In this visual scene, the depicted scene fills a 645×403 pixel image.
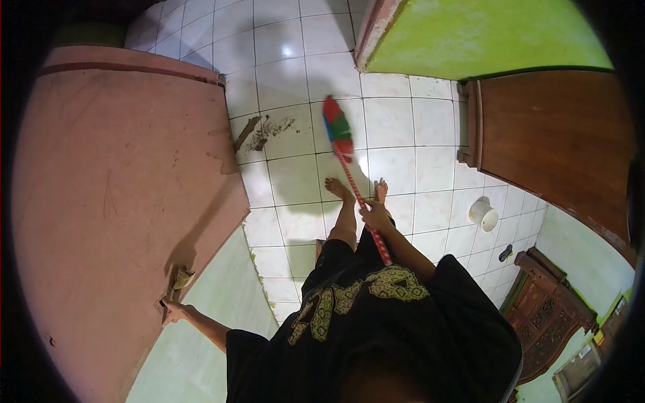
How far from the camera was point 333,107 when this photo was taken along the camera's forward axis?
1.050 meters

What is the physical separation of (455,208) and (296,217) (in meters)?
1.103

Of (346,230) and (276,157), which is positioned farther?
(276,157)

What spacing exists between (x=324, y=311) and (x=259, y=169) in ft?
3.541

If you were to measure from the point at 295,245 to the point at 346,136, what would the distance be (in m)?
0.792

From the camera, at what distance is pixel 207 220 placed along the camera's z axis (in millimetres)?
775

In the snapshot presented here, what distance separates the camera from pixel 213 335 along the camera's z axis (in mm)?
368

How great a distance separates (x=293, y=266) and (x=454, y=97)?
63.81 inches

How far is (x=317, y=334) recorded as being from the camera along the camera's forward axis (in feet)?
0.780

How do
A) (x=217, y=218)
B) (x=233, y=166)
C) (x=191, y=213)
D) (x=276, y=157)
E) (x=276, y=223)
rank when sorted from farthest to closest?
(x=276, y=223) > (x=276, y=157) > (x=233, y=166) > (x=217, y=218) > (x=191, y=213)

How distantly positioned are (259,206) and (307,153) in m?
0.468

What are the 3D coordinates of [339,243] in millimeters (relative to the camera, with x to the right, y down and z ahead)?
(42, 155, 769)

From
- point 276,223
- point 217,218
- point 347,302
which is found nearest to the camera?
point 347,302

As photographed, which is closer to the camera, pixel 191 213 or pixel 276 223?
pixel 191 213

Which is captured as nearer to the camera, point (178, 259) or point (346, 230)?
point (178, 259)

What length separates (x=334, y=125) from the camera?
1.083m

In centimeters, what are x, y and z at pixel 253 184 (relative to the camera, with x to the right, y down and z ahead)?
(-47.4, -11.4, 124.1)

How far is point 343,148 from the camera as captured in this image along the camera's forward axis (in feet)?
3.682

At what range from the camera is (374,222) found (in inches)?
20.71

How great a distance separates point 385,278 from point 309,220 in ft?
3.433

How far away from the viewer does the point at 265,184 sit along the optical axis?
1.242m

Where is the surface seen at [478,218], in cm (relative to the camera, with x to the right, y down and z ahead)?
(106.3, 11.1, 117.6)

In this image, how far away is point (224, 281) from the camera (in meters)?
1.029
